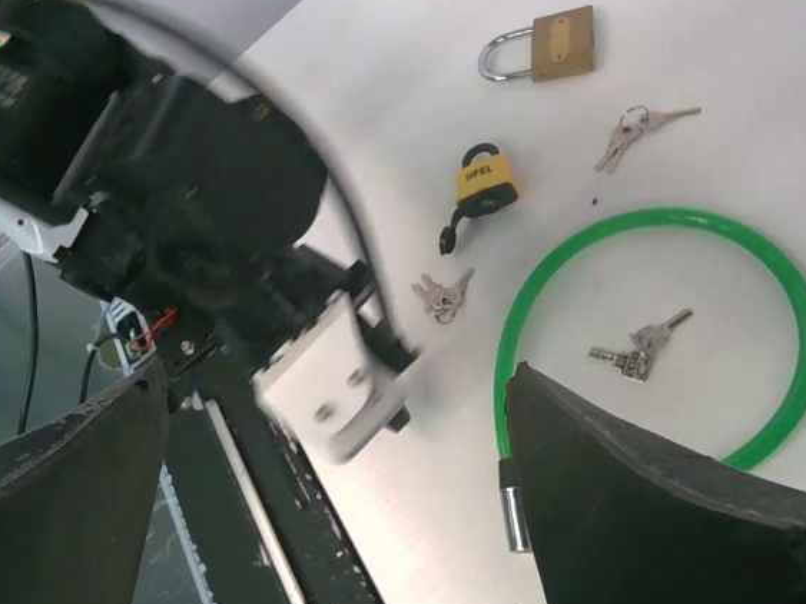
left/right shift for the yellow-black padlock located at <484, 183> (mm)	right 112
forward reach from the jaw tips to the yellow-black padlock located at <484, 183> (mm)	300
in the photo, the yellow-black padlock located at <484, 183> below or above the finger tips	above
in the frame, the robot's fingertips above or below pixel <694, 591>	above
